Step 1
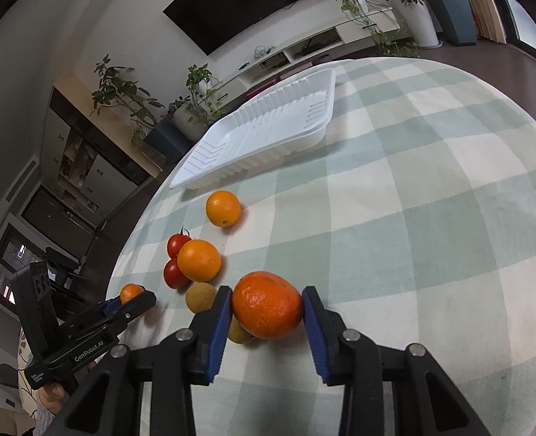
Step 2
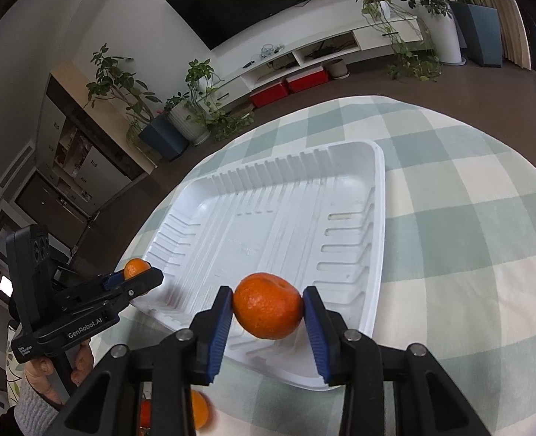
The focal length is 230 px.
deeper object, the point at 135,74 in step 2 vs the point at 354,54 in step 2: point at 135,74 in step 2
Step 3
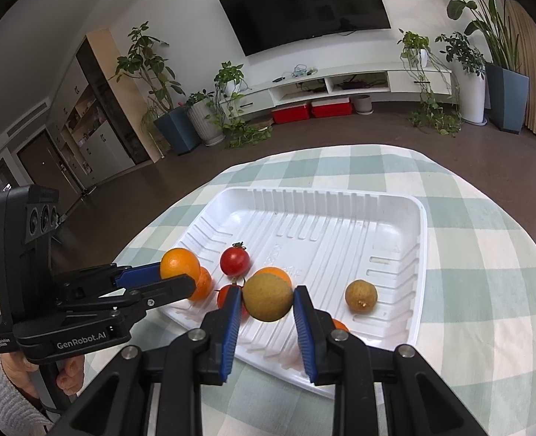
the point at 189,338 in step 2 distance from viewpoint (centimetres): 6.9
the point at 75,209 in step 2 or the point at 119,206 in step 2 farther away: point at 75,209 in step 2
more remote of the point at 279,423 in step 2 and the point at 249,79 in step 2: point at 249,79 in step 2
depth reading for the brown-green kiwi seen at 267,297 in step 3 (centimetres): 11.2
